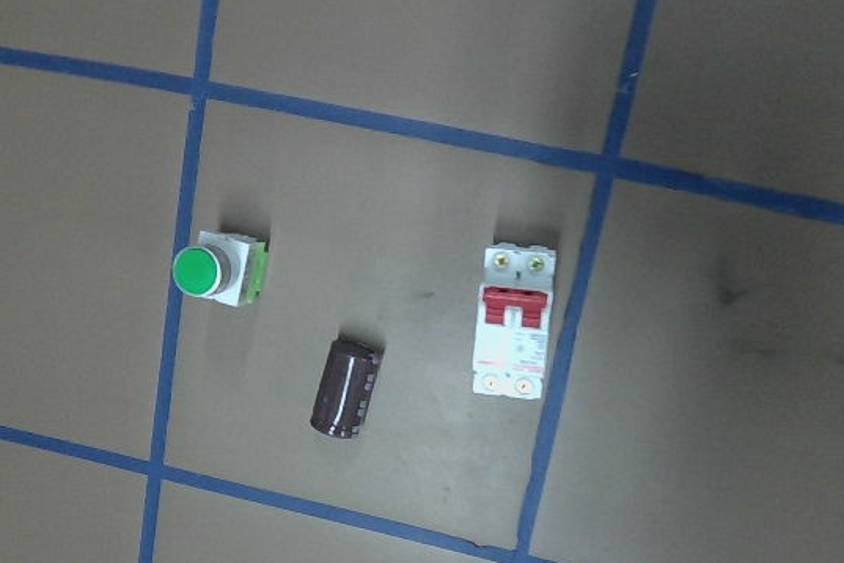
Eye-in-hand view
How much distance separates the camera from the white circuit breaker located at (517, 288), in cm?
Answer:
38.9
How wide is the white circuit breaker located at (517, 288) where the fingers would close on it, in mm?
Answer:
39
